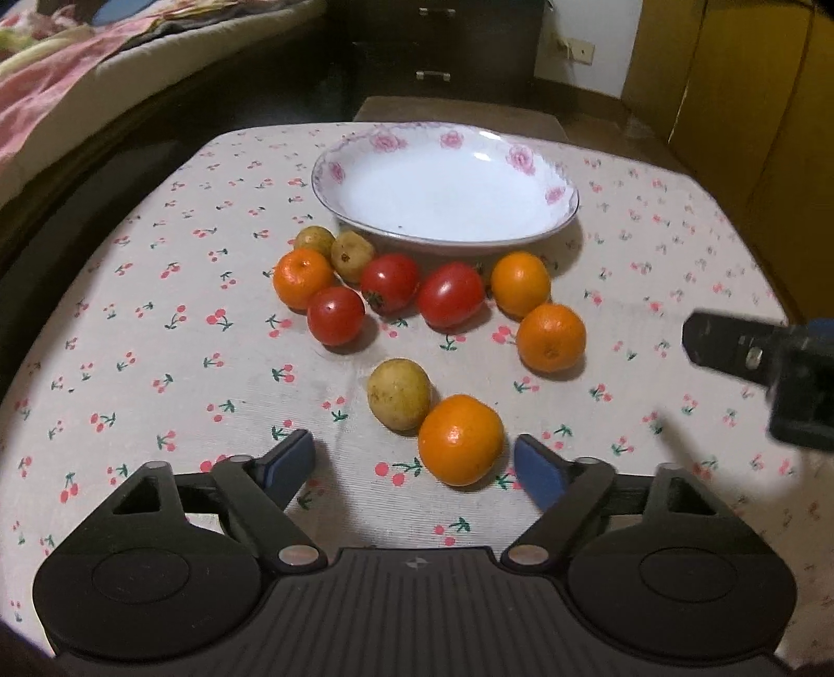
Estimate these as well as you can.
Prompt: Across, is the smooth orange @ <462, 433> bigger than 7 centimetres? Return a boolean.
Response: false

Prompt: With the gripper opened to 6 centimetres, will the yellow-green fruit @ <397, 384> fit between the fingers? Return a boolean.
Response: true

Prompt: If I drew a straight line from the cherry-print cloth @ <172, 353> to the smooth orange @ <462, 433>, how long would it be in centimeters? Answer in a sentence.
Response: Between the cherry-print cloth @ <172, 353> and the smooth orange @ <462, 433>, the distance is 15.9 centimetres.

